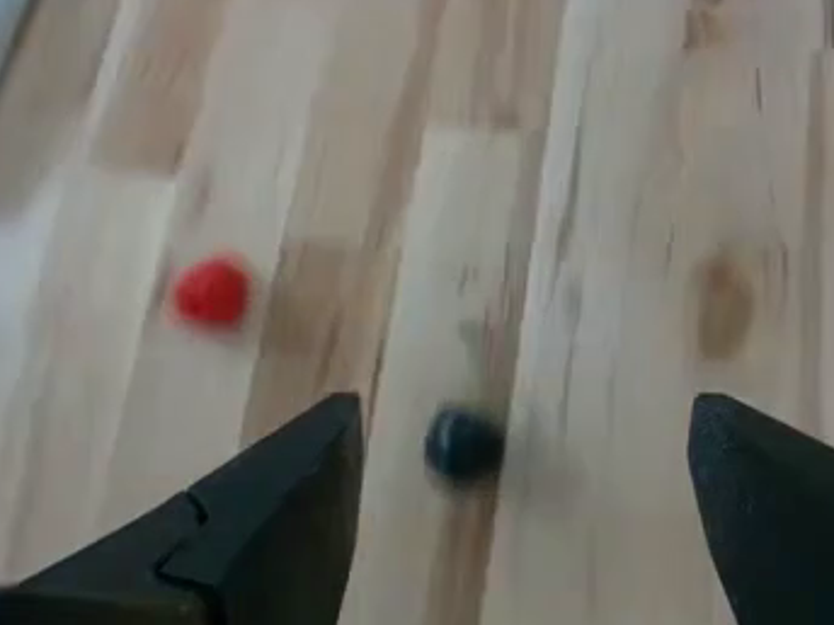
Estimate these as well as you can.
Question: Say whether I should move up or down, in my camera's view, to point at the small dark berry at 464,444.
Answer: down

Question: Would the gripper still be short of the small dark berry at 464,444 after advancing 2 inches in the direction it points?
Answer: yes

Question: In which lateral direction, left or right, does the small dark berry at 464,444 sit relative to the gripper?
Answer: left

